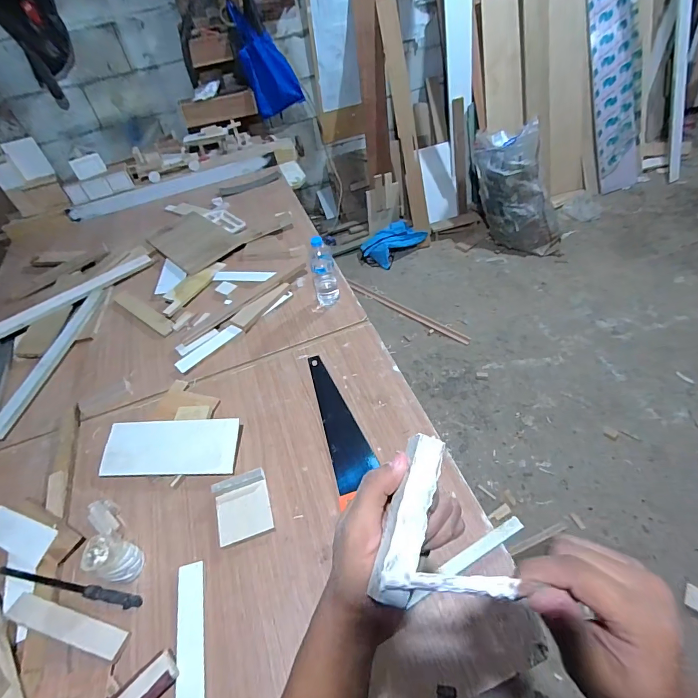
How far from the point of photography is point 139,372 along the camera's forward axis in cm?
106.8

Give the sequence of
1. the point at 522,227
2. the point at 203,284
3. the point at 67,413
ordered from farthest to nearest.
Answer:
the point at 522,227, the point at 203,284, the point at 67,413

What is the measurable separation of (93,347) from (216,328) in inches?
14.91

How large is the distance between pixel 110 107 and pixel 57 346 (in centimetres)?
158.8

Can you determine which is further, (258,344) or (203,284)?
(203,284)

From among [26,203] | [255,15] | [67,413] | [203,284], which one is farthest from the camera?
[255,15]

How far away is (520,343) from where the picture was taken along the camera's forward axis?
198.0 cm

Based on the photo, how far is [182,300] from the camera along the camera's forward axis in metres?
1.253

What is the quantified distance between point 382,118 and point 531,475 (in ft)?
7.223

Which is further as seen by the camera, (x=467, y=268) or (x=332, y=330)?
(x=467, y=268)

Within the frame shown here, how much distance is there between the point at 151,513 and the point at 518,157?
2.343m

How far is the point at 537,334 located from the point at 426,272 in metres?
0.749

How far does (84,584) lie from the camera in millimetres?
736

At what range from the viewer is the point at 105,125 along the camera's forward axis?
6.847ft

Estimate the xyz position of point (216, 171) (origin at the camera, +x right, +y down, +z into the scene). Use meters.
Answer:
(-0.614, -0.824, 1.804)

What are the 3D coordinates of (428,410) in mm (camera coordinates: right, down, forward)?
(361, 279, 1755)

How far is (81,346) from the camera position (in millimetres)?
1162

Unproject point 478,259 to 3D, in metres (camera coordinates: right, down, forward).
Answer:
(0.819, -0.566, 2.464)

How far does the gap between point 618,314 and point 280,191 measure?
1.739m

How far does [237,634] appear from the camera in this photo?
66.1 centimetres

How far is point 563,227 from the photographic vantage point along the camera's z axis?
99.17 inches

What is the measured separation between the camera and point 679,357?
1.759 m

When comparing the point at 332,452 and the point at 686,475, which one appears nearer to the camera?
the point at 332,452
